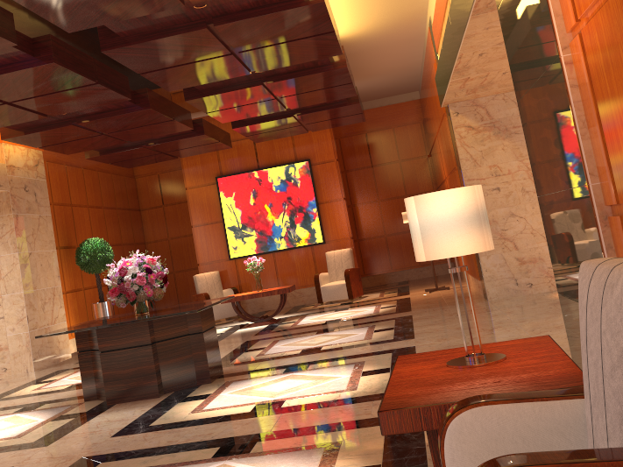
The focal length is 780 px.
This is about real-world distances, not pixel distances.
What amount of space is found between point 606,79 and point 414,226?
0.96m

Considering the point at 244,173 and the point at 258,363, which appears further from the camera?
the point at 244,173

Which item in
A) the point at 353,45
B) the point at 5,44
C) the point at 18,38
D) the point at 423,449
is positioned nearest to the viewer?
the point at 423,449

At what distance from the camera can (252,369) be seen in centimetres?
808

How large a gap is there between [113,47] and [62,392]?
3.97 metres

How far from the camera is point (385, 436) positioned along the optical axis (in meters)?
4.57

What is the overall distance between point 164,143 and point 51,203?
2473mm

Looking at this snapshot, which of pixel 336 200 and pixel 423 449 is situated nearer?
pixel 423 449

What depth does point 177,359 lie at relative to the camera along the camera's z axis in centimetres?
752

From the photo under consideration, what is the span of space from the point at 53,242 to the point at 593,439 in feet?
38.6

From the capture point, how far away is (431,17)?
35.3ft

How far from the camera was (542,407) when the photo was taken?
2352 millimetres

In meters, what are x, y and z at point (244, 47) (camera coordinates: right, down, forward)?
(-0.69, -1.93, 7.94)

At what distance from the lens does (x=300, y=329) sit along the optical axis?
11.1 meters

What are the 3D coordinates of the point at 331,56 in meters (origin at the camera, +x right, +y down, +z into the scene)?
(0.24, -2.08, 9.04)

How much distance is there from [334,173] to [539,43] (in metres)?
11.8

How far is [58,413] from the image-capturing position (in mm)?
7345

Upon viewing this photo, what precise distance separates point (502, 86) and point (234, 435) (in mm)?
6580

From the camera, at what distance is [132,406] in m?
7.00

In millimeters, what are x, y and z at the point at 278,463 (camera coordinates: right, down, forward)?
(-187, 1255, 4367)

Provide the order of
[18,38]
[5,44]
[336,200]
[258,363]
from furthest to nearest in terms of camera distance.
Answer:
1. [336,200]
2. [258,363]
3. [18,38]
4. [5,44]

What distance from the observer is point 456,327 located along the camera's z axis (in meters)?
8.68

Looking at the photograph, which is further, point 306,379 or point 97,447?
point 306,379
